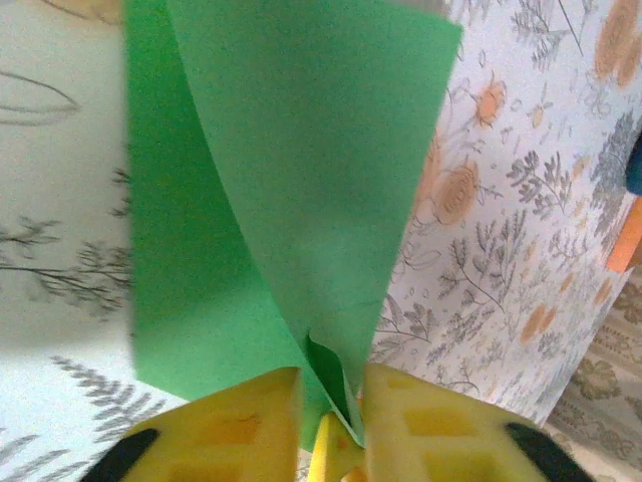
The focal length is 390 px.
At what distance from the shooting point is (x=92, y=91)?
0.07 meters

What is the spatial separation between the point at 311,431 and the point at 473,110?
0.472 ft

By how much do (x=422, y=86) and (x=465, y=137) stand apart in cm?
3.8

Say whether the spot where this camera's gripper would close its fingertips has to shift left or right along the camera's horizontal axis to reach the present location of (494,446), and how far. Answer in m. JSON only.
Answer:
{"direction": "right", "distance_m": 0.023}

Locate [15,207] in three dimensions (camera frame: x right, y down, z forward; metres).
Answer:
(-0.057, -0.006, 0.072)

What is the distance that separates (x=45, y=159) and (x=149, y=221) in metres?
0.02

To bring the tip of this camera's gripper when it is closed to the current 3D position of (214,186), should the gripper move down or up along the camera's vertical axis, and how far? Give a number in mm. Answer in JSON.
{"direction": "up", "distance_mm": 48}

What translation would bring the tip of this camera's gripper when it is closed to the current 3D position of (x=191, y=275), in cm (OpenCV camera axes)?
(-3.6, -2.6, 0.7)

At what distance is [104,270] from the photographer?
87 millimetres

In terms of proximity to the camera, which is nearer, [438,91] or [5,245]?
[5,245]

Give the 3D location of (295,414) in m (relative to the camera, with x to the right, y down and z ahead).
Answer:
(-0.006, 0.034, 0.077)

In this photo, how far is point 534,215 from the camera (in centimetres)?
23.7

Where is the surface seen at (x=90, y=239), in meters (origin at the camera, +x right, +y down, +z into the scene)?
(-0.050, 0.000, 0.082)

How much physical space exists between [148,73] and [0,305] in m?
0.05

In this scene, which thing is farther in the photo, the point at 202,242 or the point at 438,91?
the point at 438,91

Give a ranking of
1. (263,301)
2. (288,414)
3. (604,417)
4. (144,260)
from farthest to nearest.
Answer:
1. (604,417)
2. (263,301)
3. (144,260)
4. (288,414)

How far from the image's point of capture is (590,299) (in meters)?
0.45

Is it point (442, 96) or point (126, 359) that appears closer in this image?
point (126, 359)

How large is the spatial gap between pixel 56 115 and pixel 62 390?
0.206ft

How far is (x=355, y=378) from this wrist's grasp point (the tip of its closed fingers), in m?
0.08

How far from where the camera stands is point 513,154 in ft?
0.62

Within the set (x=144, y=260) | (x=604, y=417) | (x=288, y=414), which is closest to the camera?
(x=288, y=414)

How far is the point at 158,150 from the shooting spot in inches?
3.30

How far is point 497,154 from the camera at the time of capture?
17.8 centimetres

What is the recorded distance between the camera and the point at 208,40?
0.08 m

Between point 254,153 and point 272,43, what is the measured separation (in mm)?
26

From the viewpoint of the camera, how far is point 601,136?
25.8cm
